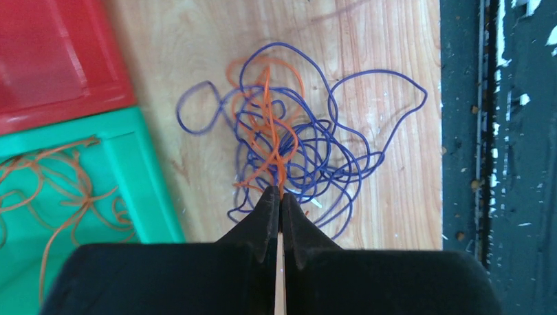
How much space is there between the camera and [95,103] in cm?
17.5

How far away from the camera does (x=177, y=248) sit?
3.5cm

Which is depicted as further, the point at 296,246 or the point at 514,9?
the point at 514,9

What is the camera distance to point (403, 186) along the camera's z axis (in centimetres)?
23.4

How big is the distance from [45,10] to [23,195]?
0.147m

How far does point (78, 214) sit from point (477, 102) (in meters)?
0.331

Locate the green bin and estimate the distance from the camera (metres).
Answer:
(147, 184), 0.201 metres

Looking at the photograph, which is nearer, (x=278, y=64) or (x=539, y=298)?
(x=278, y=64)

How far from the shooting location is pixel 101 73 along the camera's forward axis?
17.7 cm

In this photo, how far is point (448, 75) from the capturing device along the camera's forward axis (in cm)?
21.9

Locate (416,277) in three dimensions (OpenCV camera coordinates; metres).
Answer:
(0.015, 0.013, 0.032)

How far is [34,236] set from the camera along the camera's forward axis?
25.5 centimetres

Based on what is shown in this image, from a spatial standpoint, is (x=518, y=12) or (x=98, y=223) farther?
(x=98, y=223)

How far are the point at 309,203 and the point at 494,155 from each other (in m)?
0.149

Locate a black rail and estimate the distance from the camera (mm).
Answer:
(509, 128), 218 mm

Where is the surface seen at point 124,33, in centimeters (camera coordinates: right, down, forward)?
(-10.7, -8.7, 20.7)

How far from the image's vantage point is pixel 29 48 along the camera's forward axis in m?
0.210

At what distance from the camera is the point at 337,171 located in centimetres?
23.1

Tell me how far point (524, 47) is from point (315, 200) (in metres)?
0.183
